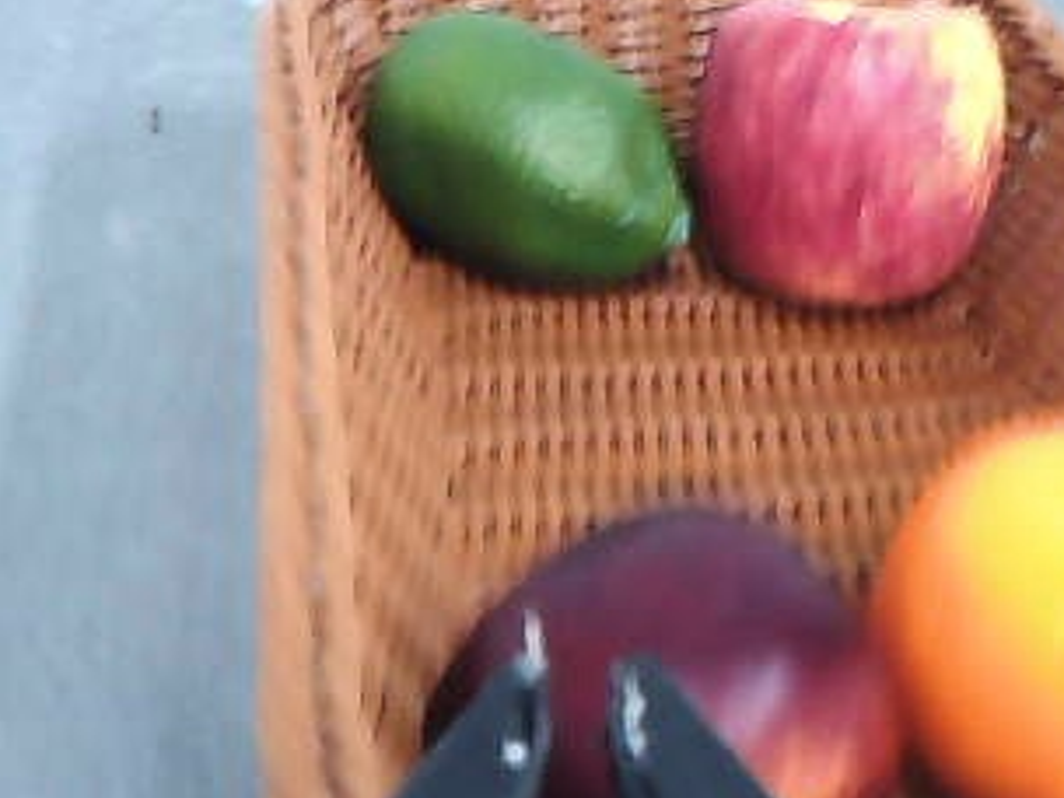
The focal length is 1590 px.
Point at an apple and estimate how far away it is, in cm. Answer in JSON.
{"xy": [848, 117], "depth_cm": 33.9}
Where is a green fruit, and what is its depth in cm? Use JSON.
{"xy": [523, 155], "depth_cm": 35.1}
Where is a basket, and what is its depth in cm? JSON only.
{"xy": [460, 425], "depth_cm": 34.0}
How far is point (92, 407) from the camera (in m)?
0.36
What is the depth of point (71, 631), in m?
0.30
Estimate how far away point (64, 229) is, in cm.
41.2
